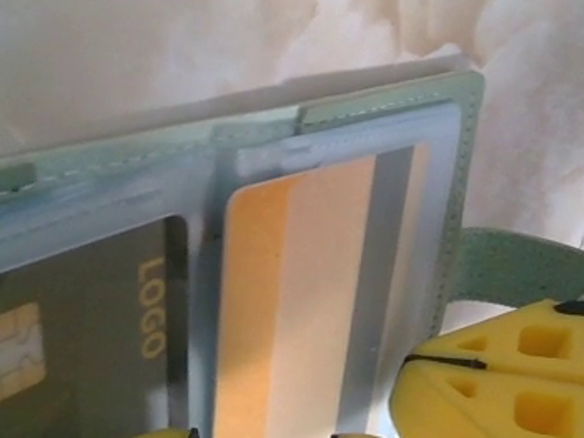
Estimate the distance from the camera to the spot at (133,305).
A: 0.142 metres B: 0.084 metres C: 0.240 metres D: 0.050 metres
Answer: B
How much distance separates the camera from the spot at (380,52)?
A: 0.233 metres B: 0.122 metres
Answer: B
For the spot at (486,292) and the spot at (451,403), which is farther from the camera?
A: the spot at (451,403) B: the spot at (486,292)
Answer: B
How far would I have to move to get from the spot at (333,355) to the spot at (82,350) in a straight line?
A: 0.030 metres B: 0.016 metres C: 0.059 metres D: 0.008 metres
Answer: C
